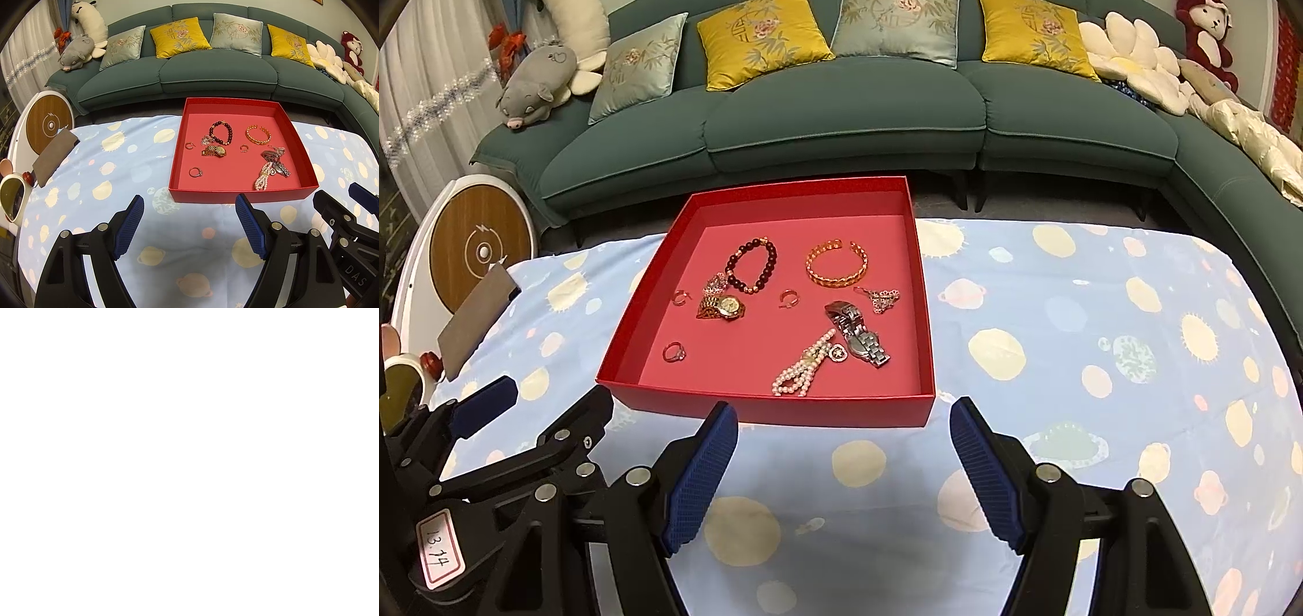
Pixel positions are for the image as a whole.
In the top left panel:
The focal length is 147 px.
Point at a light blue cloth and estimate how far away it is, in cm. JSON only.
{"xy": [99, 180], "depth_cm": 26.8}
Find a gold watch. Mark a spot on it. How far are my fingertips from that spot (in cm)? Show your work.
Where the fingertips would meet: at (190, 197), depth ~ 13.1 cm
Gold watch: at (214, 150), depth ~ 27.3 cm
Forward = object depth - fingertip depth = 27.3 - 13.1 = 14.2 cm
Right of the fingertips ~ 4.6 cm
Down from the fingertips ~ -5.1 cm
Distance = sqrt(forward**2 + right**2 + down**2) = sqrt(14.2**2 + 4.6**2 + (-5.1)**2) = 15.8 cm
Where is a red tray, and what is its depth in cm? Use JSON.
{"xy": [225, 170], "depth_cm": 26.2}
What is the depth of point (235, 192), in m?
0.185
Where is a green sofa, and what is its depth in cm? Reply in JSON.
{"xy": [213, 71], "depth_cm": 69.9}
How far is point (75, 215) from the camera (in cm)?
21.8
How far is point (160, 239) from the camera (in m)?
0.196
